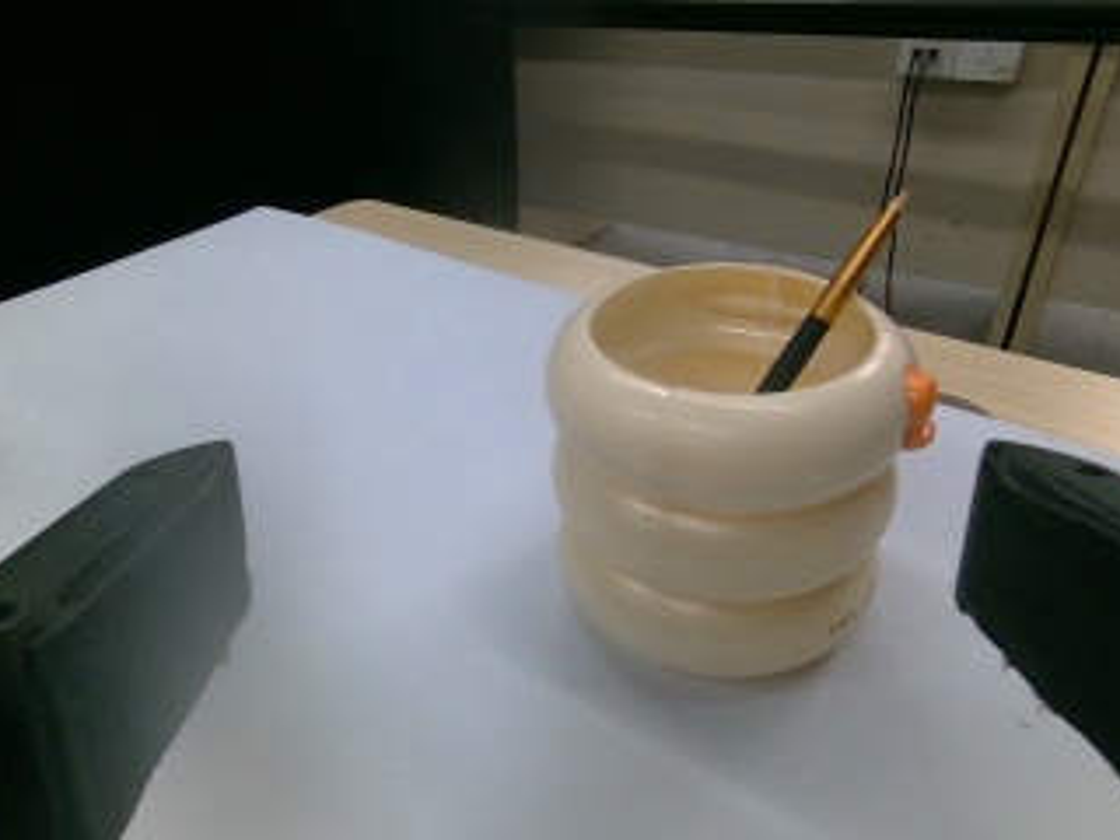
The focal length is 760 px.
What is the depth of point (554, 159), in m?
1.749
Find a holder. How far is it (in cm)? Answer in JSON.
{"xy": [729, 474], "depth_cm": 18.0}
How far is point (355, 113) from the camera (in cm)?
108.3
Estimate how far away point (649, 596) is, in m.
0.221
